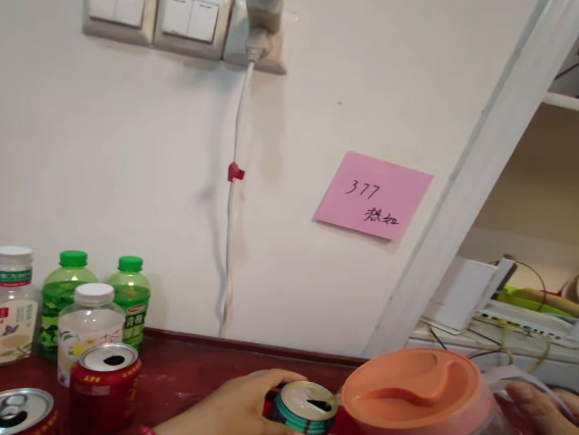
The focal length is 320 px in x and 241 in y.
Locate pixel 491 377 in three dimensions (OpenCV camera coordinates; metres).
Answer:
(0.163, 0.170, 0.242)

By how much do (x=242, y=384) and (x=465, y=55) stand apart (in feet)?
1.94

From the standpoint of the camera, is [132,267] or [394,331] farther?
[394,331]

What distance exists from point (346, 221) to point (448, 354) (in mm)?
283

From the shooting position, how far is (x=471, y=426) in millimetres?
208

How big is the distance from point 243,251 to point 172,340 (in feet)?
0.81

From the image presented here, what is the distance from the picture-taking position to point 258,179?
19.30 inches

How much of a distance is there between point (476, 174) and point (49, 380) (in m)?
0.71

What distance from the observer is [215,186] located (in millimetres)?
491

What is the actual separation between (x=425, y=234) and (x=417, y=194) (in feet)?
0.28

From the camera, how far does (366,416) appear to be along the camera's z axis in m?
0.23

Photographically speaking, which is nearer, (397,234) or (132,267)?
(132,267)

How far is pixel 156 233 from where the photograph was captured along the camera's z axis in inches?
19.75

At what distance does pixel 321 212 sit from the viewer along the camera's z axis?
1.647 feet

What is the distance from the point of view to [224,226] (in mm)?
493

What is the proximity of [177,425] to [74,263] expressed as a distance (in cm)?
30.7

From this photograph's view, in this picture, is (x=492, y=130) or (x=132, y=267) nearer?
(x=132, y=267)

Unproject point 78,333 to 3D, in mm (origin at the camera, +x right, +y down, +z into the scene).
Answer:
(-245, 175, 334)

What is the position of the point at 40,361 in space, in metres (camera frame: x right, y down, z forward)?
(-0.353, 0.266, 0.397)

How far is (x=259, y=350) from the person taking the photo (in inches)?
20.57

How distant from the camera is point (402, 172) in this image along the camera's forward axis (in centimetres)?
50.3
